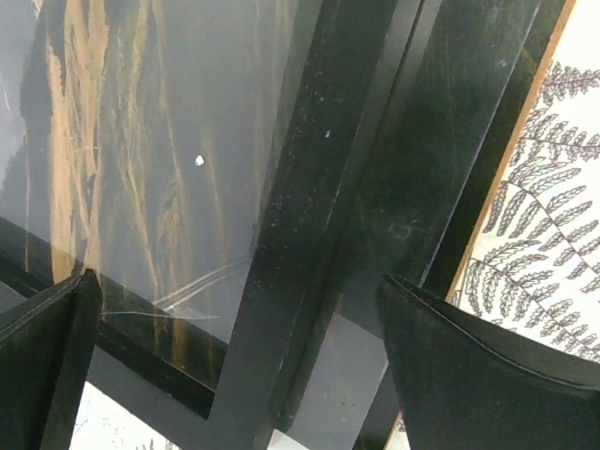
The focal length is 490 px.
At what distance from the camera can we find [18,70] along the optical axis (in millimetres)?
220

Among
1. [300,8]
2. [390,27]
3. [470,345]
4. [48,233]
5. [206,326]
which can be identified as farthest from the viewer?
[48,233]

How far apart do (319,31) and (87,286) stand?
9.6cm

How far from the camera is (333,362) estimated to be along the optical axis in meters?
0.174

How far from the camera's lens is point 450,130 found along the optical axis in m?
0.144

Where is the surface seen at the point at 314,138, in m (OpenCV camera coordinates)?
(0.004, -0.025, 0.144)

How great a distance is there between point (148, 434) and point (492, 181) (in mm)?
201

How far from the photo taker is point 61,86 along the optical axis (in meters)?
0.210

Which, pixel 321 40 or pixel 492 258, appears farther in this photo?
pixel 492 258

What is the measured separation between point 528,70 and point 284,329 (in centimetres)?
10.5

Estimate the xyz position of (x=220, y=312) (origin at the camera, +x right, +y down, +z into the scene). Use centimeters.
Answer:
(-3.3, 3.5, 19.7)

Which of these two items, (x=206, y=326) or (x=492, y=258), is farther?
(x=206, y=326)

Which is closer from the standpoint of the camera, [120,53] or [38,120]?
[120,53]

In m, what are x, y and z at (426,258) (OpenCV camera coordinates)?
(0.038, 0.010, 0.155)

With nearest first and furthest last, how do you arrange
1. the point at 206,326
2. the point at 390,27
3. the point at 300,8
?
the point at 390,27, the point at 300,8, the point at 206,326

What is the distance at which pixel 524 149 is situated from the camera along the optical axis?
0.482 feet

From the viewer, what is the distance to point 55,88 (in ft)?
0.695

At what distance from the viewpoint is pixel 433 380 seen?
4.30 inches

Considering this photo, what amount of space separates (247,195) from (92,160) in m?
0.081

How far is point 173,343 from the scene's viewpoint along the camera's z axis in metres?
0.211

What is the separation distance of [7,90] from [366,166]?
0.187 metres

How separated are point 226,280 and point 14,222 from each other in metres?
0.135

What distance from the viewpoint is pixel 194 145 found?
0.607ft
